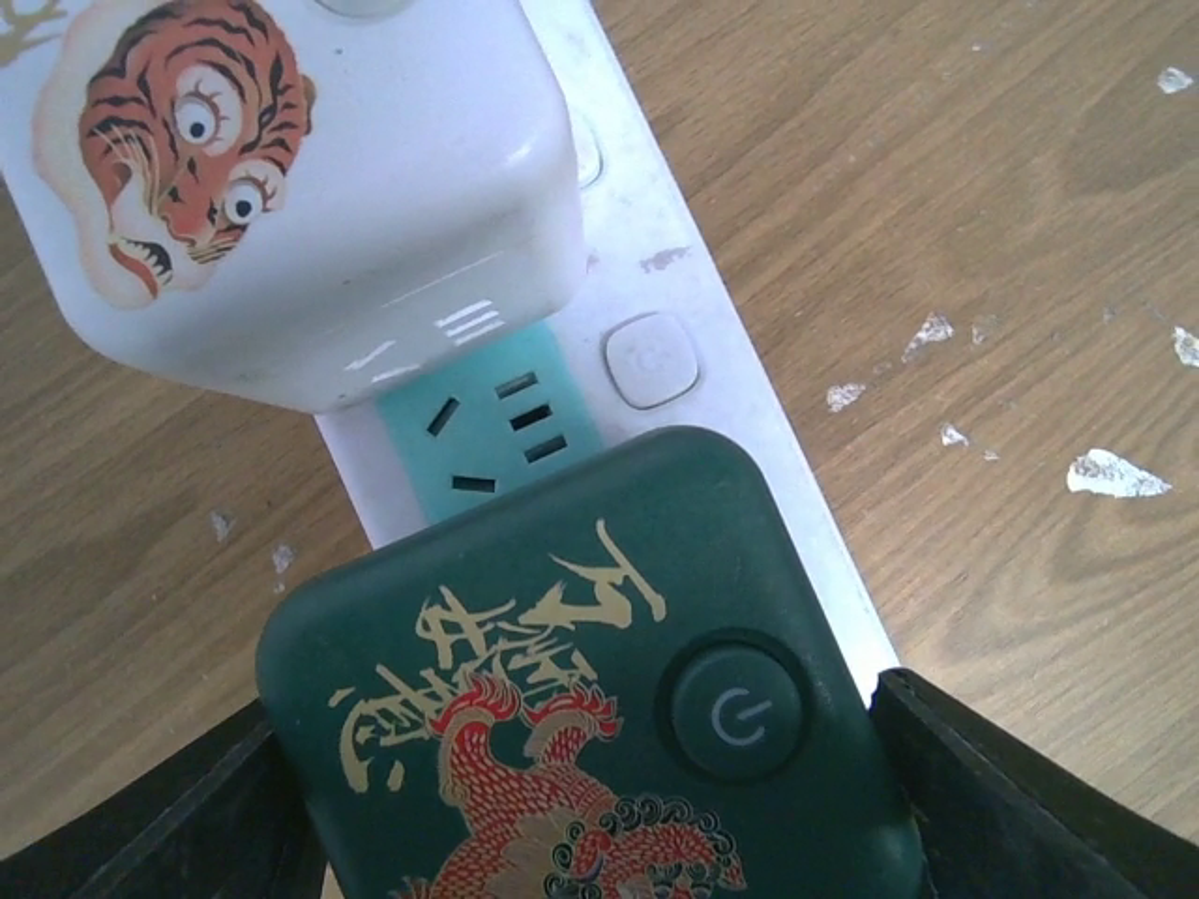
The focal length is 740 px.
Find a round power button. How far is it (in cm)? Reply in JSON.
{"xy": [735, 703], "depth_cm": 7.1}
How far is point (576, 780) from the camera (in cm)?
7.2
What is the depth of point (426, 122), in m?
0.072
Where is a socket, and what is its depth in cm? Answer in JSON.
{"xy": [493, 422], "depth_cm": 12.8}
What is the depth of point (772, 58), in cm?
16.4
